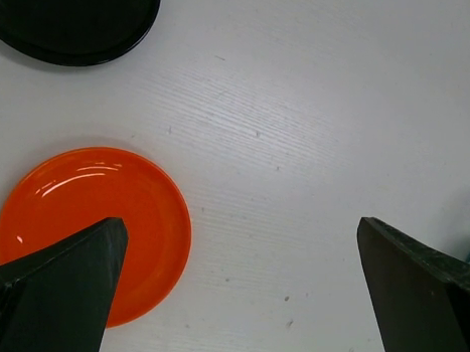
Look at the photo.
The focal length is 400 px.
- which direction does the black plate @ <72, 0> need to go to line up with the gripper, right or left as seen in the picture?
[A] right
[B] left
- A
- If the gripper were moved 40 centimetres forward, would its fingertips pass beyond the black plate @ <72, 0>?
[A] No
[B] Yes
- B
- Looking at the image, are the gripper's fingertips to the left or to the right of the orange plate @ <86, 186>?
[A] right
[B] left
- A
- On screen, is the orange plate @ <86, 186> positioned down or up compared with the black plate @ <72, 0>?
[A] down
[B] up
- A
- Would the fingertips end up beyond the orange plate @ <86, 186> if the gripper moved forward exactly 21 centimetres?
[A] No
[B] Yes
- B
